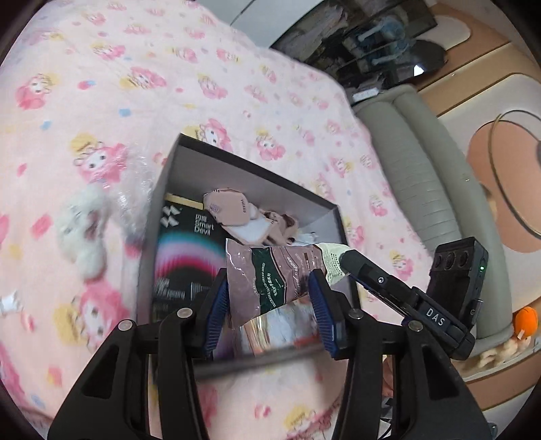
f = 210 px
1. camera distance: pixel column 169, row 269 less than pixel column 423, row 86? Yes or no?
Yes.
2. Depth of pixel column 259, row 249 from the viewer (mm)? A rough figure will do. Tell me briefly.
Close to 130 mm.
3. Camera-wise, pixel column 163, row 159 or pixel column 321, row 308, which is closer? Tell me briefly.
It's pixel column 321, row 308.
